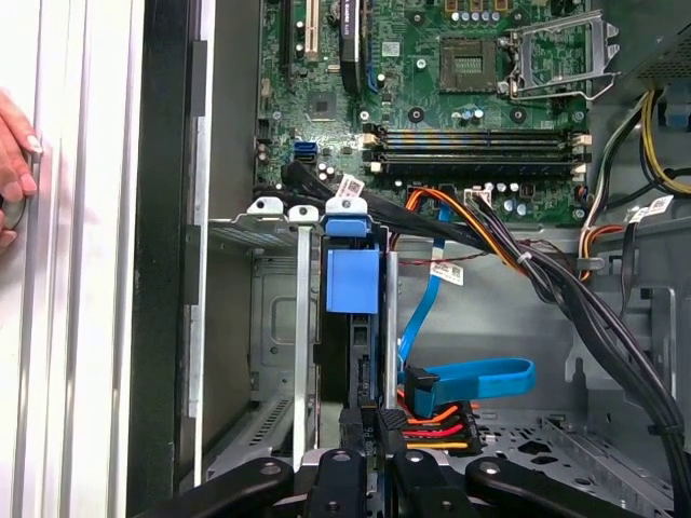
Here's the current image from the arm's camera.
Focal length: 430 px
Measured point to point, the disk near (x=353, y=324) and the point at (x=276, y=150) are 7.6 inches apart.
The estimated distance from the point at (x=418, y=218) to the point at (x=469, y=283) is 4.0 inches.
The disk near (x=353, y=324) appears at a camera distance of 7.2 inches.
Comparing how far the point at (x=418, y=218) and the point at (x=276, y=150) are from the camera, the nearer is the point at (x=418, y=218).
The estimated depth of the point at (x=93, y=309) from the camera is 13.9 inches.
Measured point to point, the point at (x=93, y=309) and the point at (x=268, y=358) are 6.1 inches apart.
